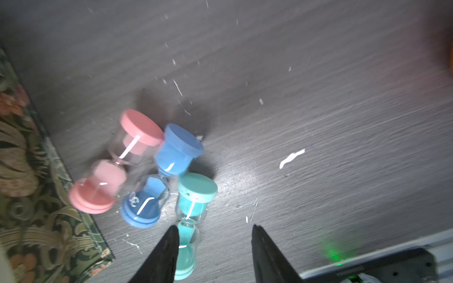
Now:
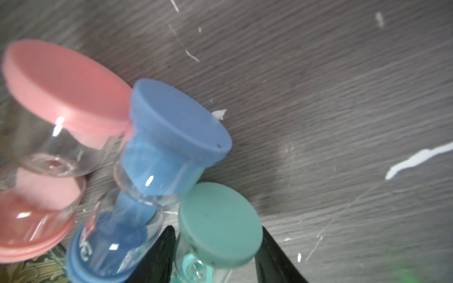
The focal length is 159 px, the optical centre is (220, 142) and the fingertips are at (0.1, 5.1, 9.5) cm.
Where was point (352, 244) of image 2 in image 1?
[273, 208]
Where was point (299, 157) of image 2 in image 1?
[239, 158]
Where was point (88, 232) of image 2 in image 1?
[136, 192]
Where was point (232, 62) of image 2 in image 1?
[205, 115]
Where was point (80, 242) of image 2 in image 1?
[131, 198]
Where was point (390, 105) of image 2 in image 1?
[273, 134]
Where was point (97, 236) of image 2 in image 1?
[141, 194]
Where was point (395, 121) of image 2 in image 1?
[276, 140]
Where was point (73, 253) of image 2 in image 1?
[126, 205]
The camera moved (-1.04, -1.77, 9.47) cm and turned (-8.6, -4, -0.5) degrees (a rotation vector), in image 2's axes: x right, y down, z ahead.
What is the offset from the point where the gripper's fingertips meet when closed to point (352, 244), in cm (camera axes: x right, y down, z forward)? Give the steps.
In image 1: (273, 208)
Lens distortion: small
Without the rotation = (273, 208) rotated by (8.6, 4, 0.5) degrees = (282, 183)
Disparity in x = 282 - 352 = -70 px
Pixels from centre = 282 - 220 = 62 px
Depth = (focal length * move right - pixels from centre * move ahead) / disparity = (159 * (-1.04) - 62 * 9.47) / (-70) = (-165.36 - 587.14) / (-70) = -752.5 / (-70) = 10.8 cm
Right of the camera: about 9.0 cm
Down from the camera: about 6.6 cm
From the fingertips = (right, down, depth) - fingertips = (9.0, 6.6, 10.8) - (0.1, 5.1, 9.5) = (8.9, 1.5, 1.3) cm
Would closing now pinch that exact spot? no
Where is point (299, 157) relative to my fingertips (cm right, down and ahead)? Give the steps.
In image 1: (239, 158)
Lens distortion: small
Without the rotation = (239, 158) rotated by (8.6, 4, 0.5) degrees = (250, 134)
Disparity in x = 250 - 299 = -49 px
Pixels from centre = 250 - 220 = 30 px
Depth = (focal length * move right - pixels from centre * move ahead) / disparity = (159 * (-1.04) - 30 * 9.47) / (-49) = (-165.36 - 284.1) / (-49) = -449.46 / (-49) = 9.2 cm
Right of the camera = (x - centre x) * depth / focal length = (299 - 220) * 9.2 / 159 = 4.6 cm
Down from the camera = (y - centre y) * depth / focal length = (157 - 142) * 9.2 / 159 = 0.9 cm
From the fingertips = (right, down, depth) - fingertips = (4.6, 0.9, 9.2) - (0.1, 5.1, 9.5) = (4.5, -4.2, -0.3) cm
Would closing now pinch that exact spot? no
